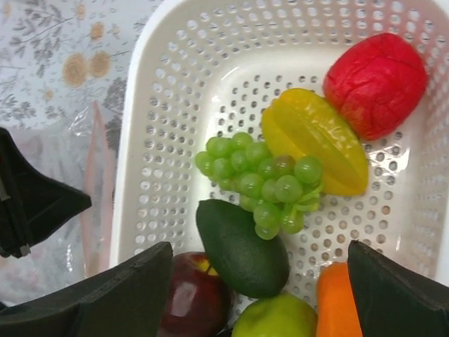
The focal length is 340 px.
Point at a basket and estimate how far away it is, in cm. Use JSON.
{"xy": [214, 58], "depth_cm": 29.8}
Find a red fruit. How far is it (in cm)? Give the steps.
Location: (375, 84)
Edges: (348, 50), (407, 116)
Apparent span = √((407 - 348)² + (116 - 50)²) = 89 px
True span ≈ 5.8 cm
Depth = focal length × true span / apparent span = 340 × 5.8 / 89 = 22.2 cm
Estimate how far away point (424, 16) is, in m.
0.19
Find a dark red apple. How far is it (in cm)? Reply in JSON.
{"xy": [198, 304], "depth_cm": 26.6}
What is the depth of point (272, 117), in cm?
25.7
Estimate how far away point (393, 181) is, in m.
0.27
